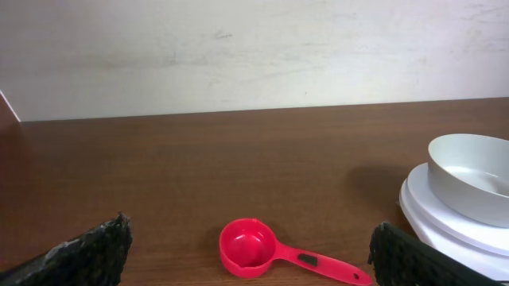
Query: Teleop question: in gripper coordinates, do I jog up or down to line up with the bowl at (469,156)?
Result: Down
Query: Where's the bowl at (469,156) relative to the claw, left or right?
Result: Right
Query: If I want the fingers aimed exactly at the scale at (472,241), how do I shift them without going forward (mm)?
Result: Right 210 mm / down 121 mm
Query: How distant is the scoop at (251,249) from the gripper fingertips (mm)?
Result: 202 mm
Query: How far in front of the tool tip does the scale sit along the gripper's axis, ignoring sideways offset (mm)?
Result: 109 mm
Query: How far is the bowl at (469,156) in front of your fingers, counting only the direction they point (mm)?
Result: 206 mm
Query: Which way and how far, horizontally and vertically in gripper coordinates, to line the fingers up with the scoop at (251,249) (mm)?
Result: Left 3 mm / down 155 mm
